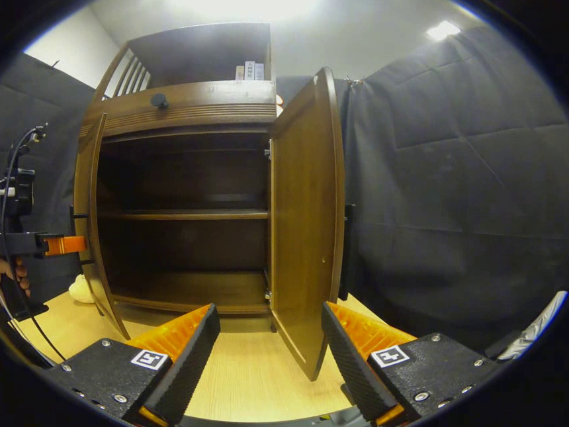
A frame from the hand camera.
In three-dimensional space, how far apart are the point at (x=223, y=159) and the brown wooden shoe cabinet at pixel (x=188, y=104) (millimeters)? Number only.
307

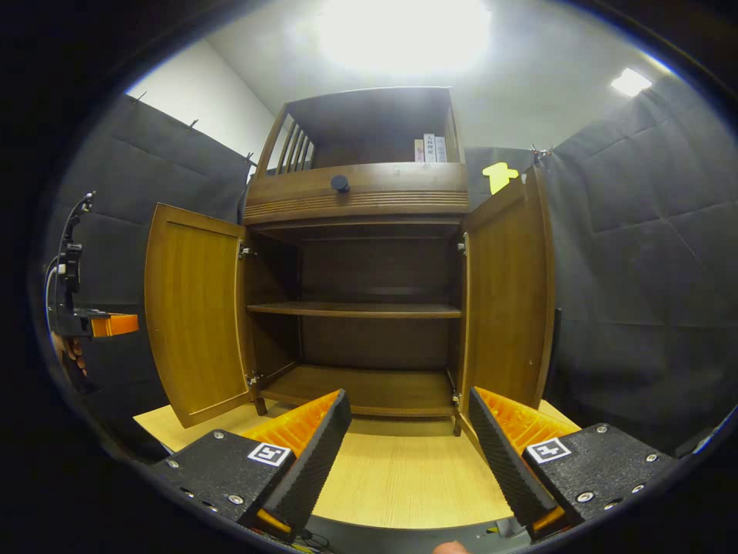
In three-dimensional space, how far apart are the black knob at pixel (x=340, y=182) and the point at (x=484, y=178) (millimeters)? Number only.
966

